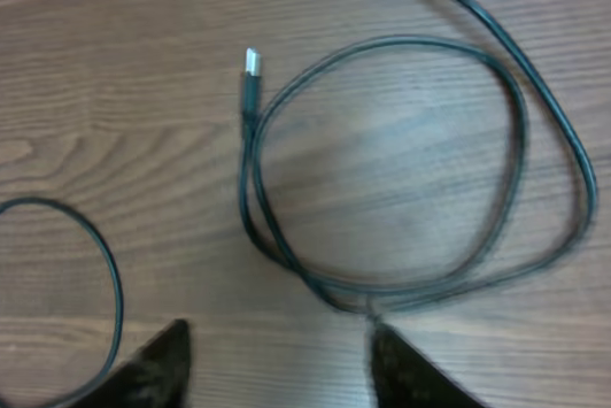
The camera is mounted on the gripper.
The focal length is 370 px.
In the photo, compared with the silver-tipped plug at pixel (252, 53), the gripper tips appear lower.
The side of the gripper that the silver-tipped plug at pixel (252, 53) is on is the left.
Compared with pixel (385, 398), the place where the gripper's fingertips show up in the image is higher.
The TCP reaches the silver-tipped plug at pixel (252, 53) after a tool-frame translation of 0.8 inches to the left, 2.2 inches up and 6.7 inches forward.
